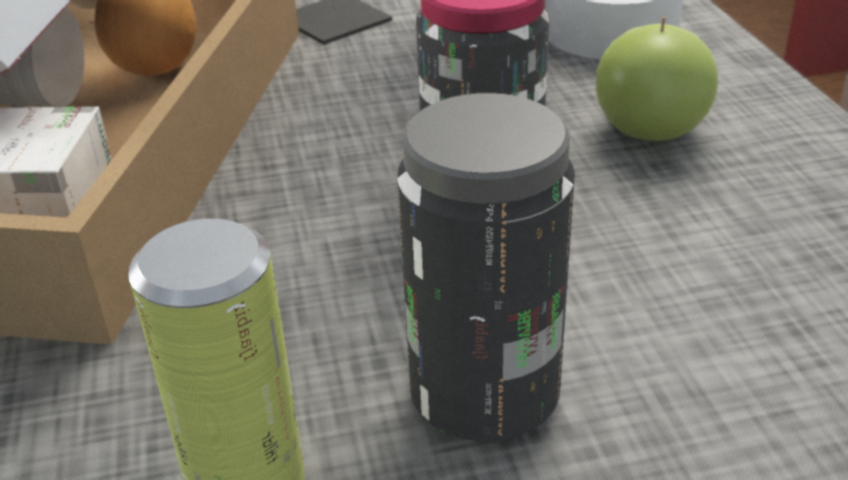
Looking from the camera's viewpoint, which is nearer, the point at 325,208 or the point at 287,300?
the point at 287,300

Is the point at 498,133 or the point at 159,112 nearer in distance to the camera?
the point at 498,133

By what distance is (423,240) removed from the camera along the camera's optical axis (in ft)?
1.326

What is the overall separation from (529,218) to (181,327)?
0.140m

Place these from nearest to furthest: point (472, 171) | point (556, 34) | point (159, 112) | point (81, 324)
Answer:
point (472, 171) < point (81, 324) < point (159, 112) < point (556, 34)

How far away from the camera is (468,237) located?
39.1cm

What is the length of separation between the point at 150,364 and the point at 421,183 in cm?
21.0

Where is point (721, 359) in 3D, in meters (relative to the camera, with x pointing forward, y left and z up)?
(0.506, -0.154, -0.062)

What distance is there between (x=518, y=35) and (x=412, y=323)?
198 mm

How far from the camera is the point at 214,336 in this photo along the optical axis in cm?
36.1

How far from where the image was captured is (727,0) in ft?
10.475

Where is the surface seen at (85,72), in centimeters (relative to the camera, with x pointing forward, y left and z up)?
(79.7, 27.5, 13.6)

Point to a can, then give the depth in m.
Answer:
(219, 351), 0.366 m

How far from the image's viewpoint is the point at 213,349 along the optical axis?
1.196ft

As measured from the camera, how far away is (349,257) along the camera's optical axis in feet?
1.929

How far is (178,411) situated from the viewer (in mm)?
389

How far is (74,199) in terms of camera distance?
0.577m

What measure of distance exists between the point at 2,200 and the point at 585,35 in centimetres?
45.4
